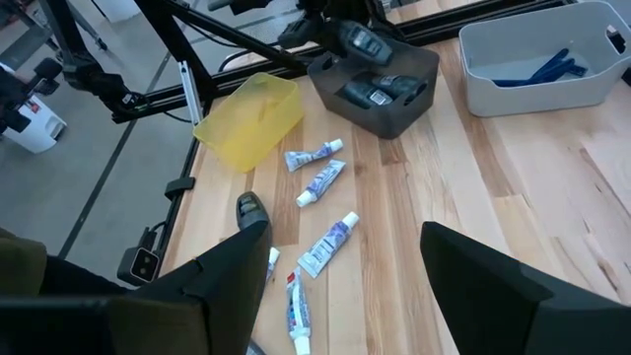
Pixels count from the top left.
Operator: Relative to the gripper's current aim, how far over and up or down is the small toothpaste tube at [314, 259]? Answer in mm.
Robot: It needs 13 mm to the left and 197 mm down.
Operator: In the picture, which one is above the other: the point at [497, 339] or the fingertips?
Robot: In the picture, the fingertips are above the point at [497, 339].
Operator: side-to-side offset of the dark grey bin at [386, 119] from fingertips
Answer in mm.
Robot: My estimate is 99 mm to the right.
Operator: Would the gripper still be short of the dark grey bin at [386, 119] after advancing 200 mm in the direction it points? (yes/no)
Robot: Yes.
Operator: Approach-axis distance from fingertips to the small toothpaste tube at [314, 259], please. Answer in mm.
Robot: 271 mm.
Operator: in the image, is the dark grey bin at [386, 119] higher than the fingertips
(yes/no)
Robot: Yes.
